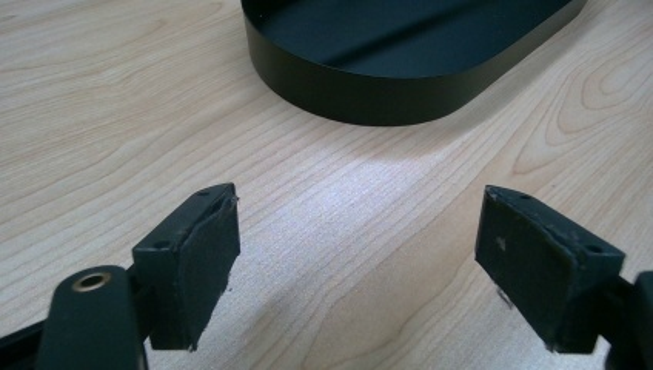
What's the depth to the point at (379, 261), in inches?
5.2 inches
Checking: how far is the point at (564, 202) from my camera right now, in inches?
5.9 inches
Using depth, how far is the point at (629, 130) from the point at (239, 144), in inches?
8.1 inches
